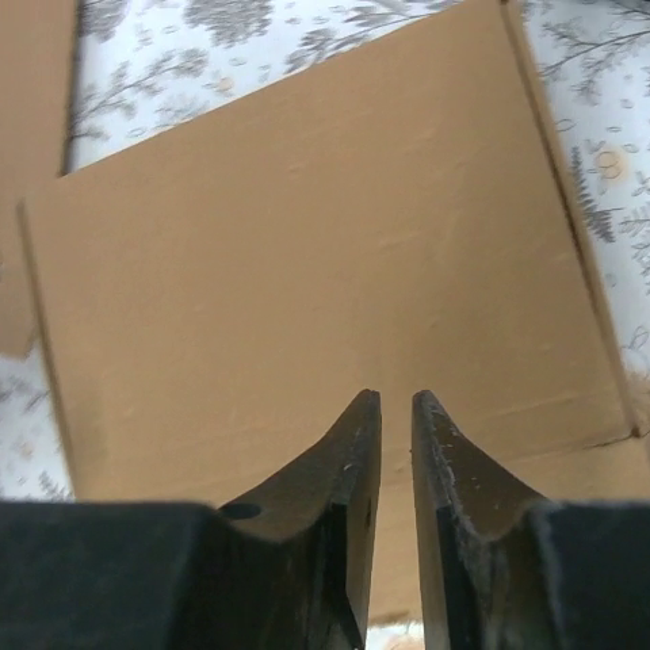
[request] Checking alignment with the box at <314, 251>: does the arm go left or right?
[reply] left
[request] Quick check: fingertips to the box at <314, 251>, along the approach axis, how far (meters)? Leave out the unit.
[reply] 0.106
